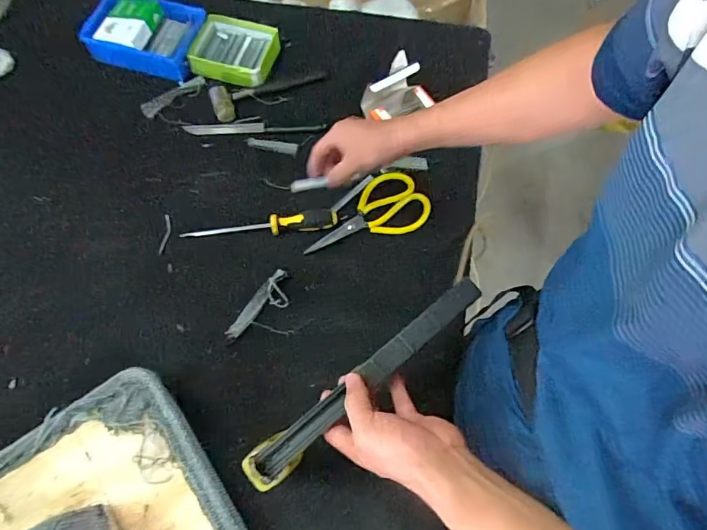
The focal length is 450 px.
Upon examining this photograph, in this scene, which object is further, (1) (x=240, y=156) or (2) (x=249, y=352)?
(1) (x=240, y=156)

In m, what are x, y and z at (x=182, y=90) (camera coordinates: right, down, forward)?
(-0.315, -0.319, 0.822)

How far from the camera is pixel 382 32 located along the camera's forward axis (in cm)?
89.7

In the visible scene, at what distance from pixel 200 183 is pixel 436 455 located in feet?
1.956

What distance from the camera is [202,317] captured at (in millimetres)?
664

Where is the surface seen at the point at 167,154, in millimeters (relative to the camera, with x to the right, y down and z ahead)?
(-319, -189, 760)

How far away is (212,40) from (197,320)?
1.819 feet

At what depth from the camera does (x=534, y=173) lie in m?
1.127

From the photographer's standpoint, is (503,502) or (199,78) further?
(199,78)

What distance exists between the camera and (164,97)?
0.812 meters

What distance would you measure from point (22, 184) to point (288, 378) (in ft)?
1.706

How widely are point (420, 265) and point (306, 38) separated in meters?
0.507

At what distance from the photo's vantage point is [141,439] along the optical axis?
1.746 feet

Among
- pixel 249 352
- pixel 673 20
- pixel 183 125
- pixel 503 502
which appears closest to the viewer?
pixel 673 20

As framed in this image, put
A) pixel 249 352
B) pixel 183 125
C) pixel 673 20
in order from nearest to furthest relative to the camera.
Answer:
pixel 673 20, pixel 249 352, pixel 183 125

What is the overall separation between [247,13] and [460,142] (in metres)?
0.579

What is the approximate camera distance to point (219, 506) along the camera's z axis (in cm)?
51.1

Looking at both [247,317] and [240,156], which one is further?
[240,156]

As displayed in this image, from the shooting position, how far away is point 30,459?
20.38 inches

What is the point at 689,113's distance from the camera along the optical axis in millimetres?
262

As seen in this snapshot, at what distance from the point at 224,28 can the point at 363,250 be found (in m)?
0.516

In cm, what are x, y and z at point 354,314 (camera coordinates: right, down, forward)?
(0.1, 7.5, 68.0)

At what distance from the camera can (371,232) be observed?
72.0 cm
